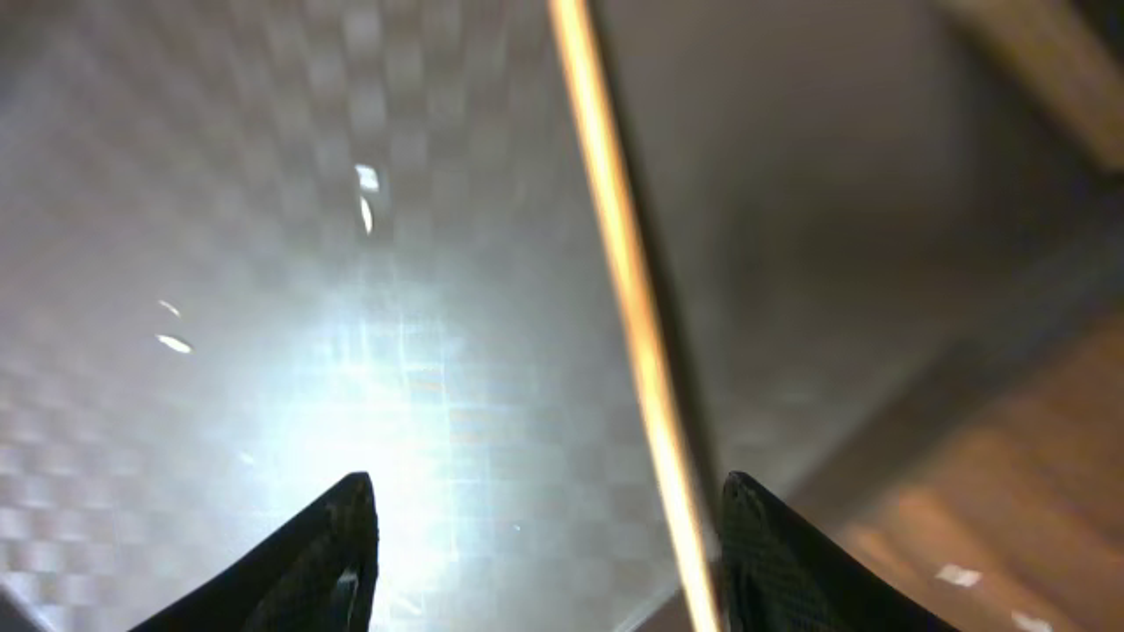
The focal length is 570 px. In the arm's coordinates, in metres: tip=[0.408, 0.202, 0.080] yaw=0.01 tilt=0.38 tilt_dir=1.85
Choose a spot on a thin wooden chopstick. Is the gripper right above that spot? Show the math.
Thin wooden chopstick: pixel (622, 244)
Spot straight below the gripper: (586, 408)
Gap right in the image ~ 0.010 m
Gap up in the image ~ 0.052 m
Image right, in the arm's axes = (cos(yaw), sin(yaw)) = (cos(0.01), sin(0.01)) = (1.000, 0.010)
Image up, in the arm's axes = (-sin(yaw), cos(yaw)) = (-0.010, 1.000)
Move = gap right * image right + gap up * image up = 0.010 * (1.000, 0.010) + 0.052 * (-0.010, 1.000) = (0.009, 0.052) m
Target = tip + move = (0.408, 0.202) + (0.009, 0.052) = (0.417, 0.254) m
Distance to move = sqrt(0.009**2 + 0.052**2) = 0.053 m
Lined up (within 0.02 m)? 0.053 >= 0.02, so no
